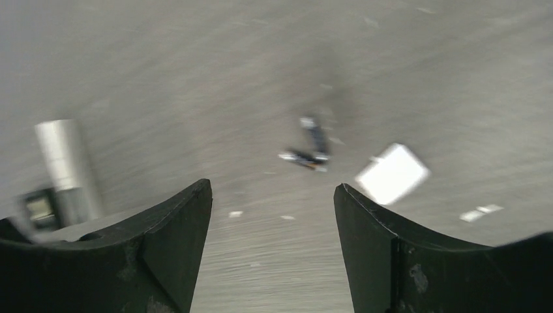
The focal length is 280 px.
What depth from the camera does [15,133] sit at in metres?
0.476

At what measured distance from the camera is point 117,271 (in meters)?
0.063

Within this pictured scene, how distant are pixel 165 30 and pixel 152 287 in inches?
12.30

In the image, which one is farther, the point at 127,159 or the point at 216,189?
the point at 127,159

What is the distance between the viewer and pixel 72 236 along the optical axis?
463 mm

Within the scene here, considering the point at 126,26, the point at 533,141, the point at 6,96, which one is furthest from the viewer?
the point at 6,96

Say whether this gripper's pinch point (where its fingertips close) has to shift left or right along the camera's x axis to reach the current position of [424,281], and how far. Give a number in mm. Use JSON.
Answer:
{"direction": "right", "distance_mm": 35}

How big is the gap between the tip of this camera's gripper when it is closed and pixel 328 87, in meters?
0.144

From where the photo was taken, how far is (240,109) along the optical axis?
0.977 feet

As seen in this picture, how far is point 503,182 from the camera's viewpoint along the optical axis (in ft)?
0.715

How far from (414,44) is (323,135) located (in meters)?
0.106

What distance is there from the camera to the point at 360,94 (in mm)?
248

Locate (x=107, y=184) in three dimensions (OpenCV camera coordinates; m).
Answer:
(-0.247, 0.040, 0.405)

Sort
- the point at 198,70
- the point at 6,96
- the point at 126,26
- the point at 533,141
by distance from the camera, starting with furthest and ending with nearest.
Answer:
the point at 6,96, the point at 126,26, the point at 198,70, the point at 533,141

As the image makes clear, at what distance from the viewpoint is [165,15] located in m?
0.314

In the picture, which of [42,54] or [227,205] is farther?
[42,54]

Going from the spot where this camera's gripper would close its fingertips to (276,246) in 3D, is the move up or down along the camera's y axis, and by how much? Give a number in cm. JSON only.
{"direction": "down", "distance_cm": 8.1}

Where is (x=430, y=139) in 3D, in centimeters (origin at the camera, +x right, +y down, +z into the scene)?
(12.7, -1.5, 23.3)

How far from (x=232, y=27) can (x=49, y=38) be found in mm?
306

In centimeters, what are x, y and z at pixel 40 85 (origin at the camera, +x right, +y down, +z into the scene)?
(-36.2, -11.0, 42.5)

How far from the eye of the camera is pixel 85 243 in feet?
0.228

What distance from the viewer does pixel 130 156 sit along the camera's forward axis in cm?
37.5

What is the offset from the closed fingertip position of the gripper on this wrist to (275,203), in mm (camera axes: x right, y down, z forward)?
(0, 32, 151)

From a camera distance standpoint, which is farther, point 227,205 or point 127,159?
point 127,159

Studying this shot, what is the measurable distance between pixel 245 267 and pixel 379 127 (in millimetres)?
219

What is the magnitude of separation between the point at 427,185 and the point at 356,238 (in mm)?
163

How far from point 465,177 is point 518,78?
81mm
